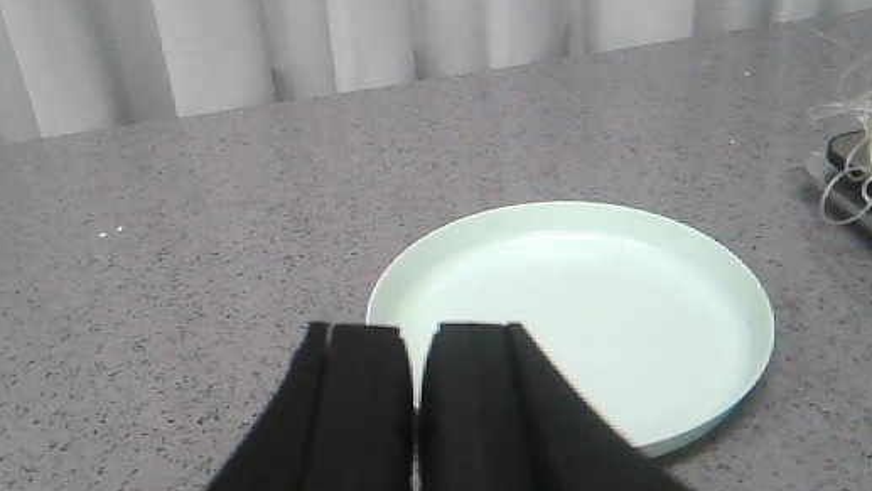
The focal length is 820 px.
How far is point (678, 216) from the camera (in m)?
0.485
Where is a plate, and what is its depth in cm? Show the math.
Location: (648, 314)
Edges: (391, 264), (764, 364)
Span in pixels = sqrt((764 - 391)^2 + (364 - 264)^2) = 386 px
Actual span: about 18.4 cm
Distance = focal length * actual span / span in pixels = 820 * 18.4 / 386 = 39.1 cm
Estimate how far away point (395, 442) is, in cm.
8.8
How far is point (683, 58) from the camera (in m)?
0.702
